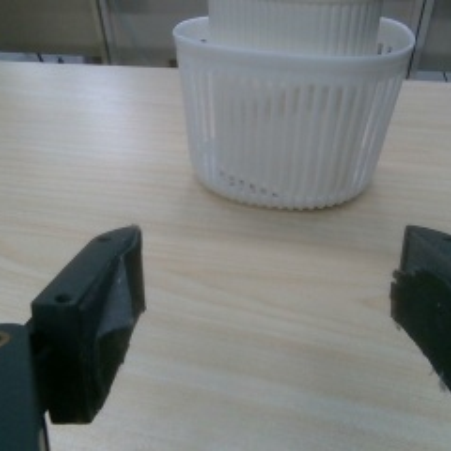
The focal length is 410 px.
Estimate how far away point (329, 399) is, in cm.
16.3
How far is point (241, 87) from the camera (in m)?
0.211
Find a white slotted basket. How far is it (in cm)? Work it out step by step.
Position in the image: (292, 123)
Endpoints: (186, 112), (389, 114)
Size in the image = sqrt((389 - 186)^2 + (114 - 112)^2) = 203 px
Real size ≈ 11.6 cm
Distance = focal length * real size / size in the image = 410 * 11.6 / 203 = 23.4 cm
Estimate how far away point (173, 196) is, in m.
0.281
